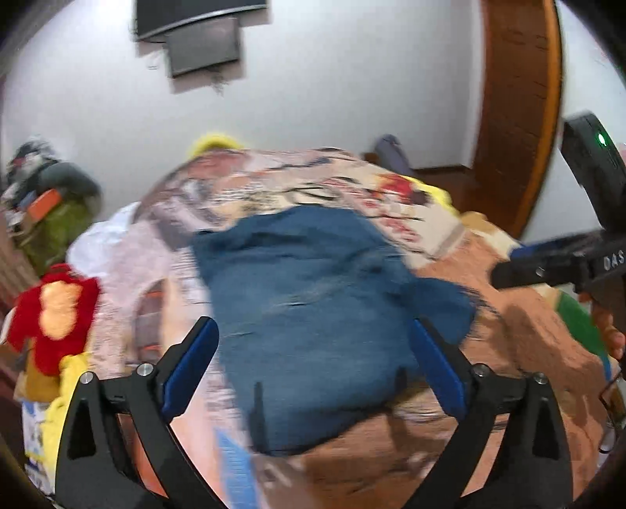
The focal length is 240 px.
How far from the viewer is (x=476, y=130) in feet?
5.222

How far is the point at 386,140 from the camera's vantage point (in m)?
1.437

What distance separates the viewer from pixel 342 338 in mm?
195

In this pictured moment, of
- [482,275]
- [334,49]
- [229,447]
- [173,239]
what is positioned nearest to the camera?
[229,447]

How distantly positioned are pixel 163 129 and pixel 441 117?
200.0 centimetres

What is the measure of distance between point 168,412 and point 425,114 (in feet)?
6.656

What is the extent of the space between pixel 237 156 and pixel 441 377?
0.720 meters

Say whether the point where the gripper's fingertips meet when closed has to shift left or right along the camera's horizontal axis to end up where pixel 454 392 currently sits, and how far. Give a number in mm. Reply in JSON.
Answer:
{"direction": "right", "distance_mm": 47}

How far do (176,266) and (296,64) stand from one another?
1.310 metres

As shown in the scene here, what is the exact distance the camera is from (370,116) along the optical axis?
4.635ft

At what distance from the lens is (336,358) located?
18.2 centimetres

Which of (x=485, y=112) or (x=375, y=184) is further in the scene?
(x=485, y=112)

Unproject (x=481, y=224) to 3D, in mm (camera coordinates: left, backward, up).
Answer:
(-362, -425, 59)

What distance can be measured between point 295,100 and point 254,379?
144.9 cm

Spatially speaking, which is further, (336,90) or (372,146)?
(372,146)

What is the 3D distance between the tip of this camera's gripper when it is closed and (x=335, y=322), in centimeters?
8.3

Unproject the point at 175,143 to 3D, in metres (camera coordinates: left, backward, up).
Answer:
(0.816, -1.147, 0.644)

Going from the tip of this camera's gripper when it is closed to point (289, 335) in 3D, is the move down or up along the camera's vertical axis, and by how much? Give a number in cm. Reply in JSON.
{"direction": "down", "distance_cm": 3.8}

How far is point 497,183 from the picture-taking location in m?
1.525

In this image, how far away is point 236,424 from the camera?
213 millimetres

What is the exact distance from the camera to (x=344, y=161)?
2.250 ft

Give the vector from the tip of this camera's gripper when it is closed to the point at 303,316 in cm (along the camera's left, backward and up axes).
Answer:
(1.0, -8.3, -2.4)

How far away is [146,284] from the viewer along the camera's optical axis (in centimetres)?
39.2

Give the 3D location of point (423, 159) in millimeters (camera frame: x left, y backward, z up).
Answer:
(-920, -1757, 777)

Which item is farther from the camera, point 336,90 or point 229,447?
point 336,90

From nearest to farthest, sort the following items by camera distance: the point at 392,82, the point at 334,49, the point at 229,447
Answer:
the point at 229,447 < the point at 334,49 < the point at 392,82

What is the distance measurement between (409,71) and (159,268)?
1.823 meters
